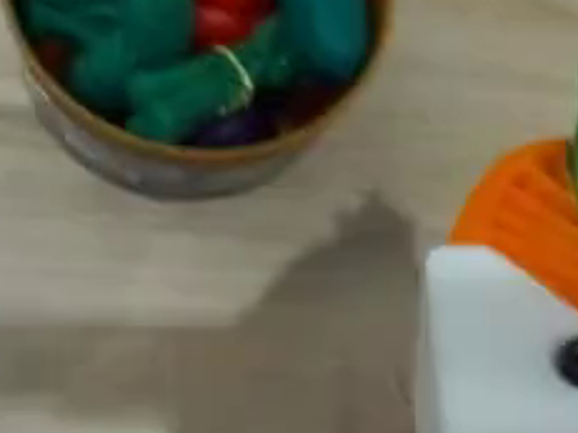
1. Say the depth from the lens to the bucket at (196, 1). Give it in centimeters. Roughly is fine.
34 centimeters.
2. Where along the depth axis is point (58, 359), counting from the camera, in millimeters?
387 millimeters.
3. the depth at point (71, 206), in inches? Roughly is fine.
16 inches.
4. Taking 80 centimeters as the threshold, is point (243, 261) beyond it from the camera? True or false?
False.
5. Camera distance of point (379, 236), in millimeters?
423 millimeters.
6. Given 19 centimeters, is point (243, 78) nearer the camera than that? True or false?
False.
